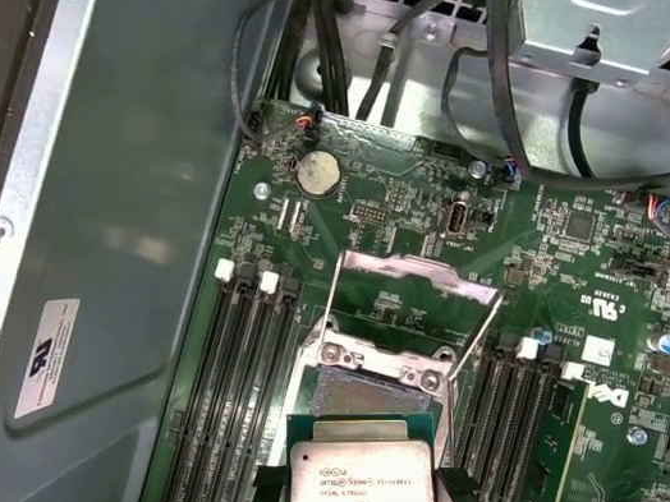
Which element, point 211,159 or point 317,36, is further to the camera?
point 317,36

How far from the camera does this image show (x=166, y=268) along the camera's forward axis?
0.195m

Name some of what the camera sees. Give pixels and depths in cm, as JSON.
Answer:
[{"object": "cpu cover", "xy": [423, 270], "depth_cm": 23.4}]

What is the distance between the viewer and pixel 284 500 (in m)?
0.134

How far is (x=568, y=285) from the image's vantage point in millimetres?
234

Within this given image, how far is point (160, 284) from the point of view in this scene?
19.3 cm

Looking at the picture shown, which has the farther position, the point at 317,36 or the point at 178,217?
the point at 317,36

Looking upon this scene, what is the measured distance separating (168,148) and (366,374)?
129mm

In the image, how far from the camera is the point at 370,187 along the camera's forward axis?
0.783 feet

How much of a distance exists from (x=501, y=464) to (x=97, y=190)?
200 mm

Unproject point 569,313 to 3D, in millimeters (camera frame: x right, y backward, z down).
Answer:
(107, -233, 29)

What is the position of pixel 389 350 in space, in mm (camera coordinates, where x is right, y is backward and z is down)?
(25, -232, 46)

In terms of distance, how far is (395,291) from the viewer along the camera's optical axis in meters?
0.235

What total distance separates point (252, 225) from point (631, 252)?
175 millimetres

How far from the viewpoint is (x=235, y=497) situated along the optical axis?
0.228 metres

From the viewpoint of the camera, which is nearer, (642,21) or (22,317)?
(22,317)

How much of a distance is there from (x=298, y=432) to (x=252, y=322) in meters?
0.085

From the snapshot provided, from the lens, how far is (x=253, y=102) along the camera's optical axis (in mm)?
243
